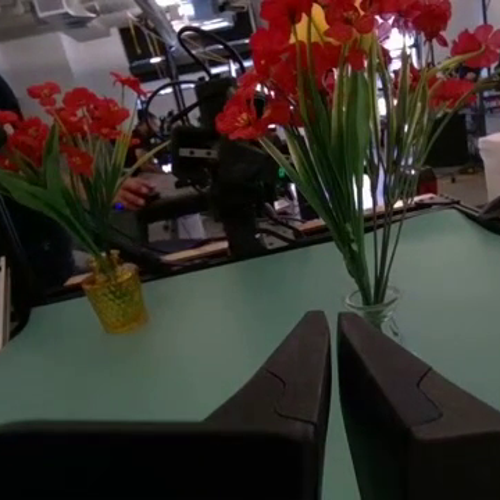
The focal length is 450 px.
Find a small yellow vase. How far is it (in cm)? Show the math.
Position in the image: (117, 297)
Endpoints: (102, 255), (127, 331)
Span in the image = √((127 − 102)² + (331 − 255)²) = 80 px
True span ≈ 10.4 cm
Depth = focal length × true span ÷ span in the image = 450 × 10.4 ÷ 80 = 58.5 cm
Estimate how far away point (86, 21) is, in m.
4.684
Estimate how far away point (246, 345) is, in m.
0.496
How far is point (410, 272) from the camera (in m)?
0.582
